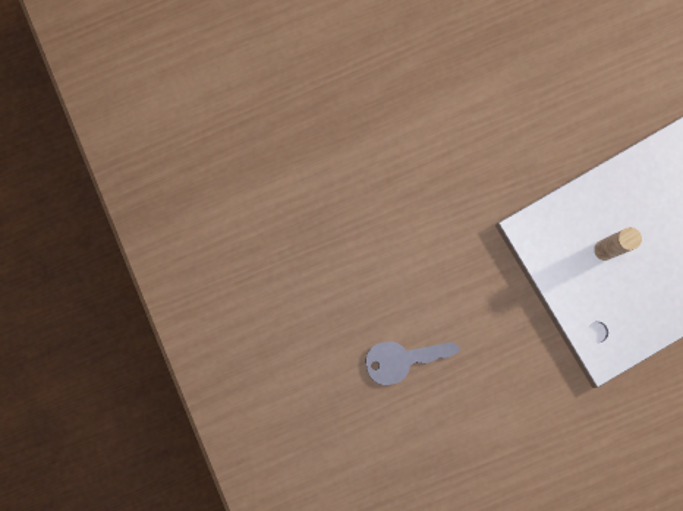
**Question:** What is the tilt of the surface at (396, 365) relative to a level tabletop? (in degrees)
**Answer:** 0

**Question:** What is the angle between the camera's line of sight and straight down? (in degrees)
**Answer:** 6

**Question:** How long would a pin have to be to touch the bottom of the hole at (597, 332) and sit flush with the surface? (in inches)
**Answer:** 0.2

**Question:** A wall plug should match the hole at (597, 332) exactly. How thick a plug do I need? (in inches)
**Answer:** 0.4

